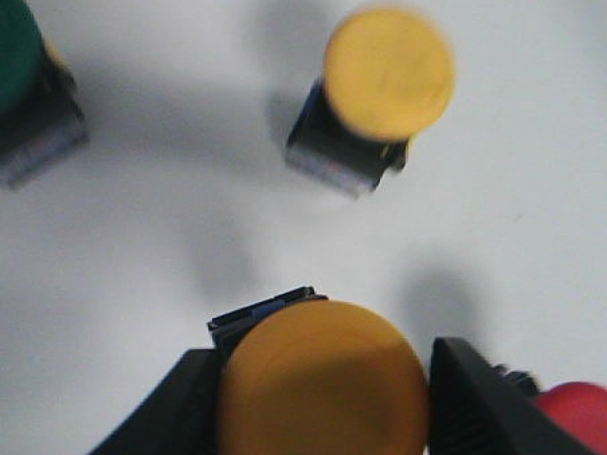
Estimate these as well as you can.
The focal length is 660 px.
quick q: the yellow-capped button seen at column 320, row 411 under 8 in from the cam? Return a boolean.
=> True
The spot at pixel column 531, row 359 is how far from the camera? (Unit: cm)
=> 27.1
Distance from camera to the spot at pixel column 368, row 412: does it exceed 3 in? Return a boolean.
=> True
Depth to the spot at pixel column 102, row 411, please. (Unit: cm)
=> 24.5
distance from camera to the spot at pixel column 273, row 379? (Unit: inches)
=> 4.2
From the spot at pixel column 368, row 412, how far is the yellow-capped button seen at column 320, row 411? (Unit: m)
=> 0.008
